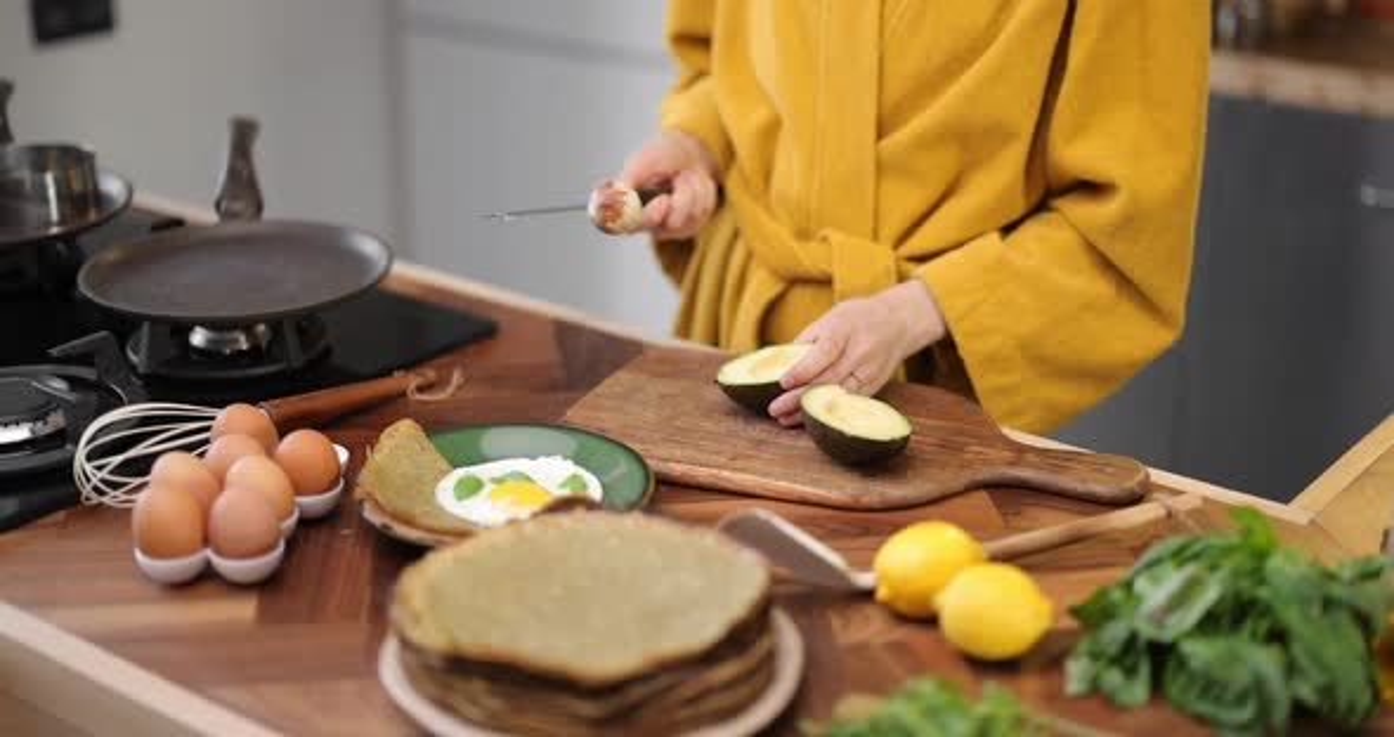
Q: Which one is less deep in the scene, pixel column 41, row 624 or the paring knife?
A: Pixel column 41, row 624
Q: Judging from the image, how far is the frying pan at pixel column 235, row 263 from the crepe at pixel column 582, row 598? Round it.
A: 2 feet
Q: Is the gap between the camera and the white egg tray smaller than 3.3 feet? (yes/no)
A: No
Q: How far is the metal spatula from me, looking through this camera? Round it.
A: 6 feet
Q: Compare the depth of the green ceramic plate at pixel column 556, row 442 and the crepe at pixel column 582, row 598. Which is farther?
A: The green ceramic plate
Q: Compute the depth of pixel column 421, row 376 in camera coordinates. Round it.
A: 7 feet
